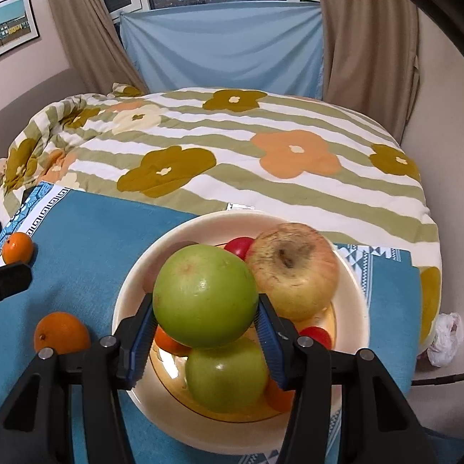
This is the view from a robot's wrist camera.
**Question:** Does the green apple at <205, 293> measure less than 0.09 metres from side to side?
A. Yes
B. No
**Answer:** A.

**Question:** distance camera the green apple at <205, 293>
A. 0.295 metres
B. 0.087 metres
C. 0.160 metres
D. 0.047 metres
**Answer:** B.

